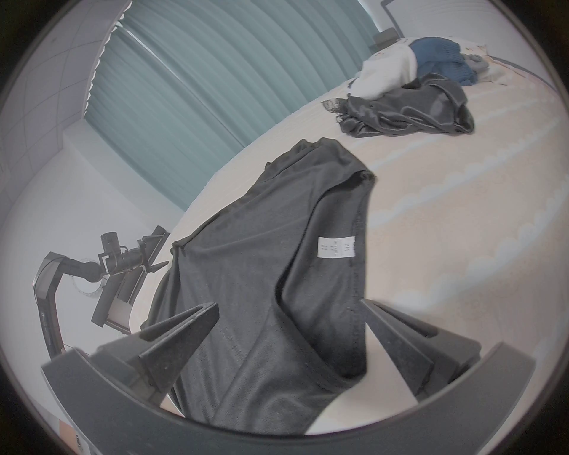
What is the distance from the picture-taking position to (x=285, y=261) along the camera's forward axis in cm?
15.9

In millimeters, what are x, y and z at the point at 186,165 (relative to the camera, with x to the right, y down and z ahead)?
(-1258, -801, 1696)

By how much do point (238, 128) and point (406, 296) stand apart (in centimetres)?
173.2

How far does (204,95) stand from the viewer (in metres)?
1.082

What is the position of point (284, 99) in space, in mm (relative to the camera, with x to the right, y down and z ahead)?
(10, -1139, 1123)

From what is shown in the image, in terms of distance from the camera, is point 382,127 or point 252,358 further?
point 382,127

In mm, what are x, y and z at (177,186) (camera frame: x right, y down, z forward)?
(-1581, -605, 1963)

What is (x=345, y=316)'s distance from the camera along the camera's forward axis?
0.306ft

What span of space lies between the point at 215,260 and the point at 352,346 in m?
0.246

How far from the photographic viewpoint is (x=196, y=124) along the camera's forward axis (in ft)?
4.269

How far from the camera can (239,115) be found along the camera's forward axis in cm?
125.1

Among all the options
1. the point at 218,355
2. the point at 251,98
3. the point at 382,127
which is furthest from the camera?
the point at 251,98

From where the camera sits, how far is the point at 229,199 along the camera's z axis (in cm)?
43.4

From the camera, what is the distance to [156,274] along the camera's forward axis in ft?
1.805

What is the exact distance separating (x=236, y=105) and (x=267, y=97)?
12.20 inches

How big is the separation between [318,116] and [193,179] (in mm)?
1981

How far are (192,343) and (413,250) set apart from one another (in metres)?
0.147

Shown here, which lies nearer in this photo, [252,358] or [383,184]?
[252,358]

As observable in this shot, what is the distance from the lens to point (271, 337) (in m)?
0.114

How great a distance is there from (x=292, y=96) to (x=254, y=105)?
0.359m

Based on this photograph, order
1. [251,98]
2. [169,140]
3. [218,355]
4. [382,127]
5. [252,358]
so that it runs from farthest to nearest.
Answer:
[169,140] → [251,98] → [382,127] → [218,355] → [252,358]

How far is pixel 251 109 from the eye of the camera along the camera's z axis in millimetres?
1206

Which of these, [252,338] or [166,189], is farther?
[166,189]
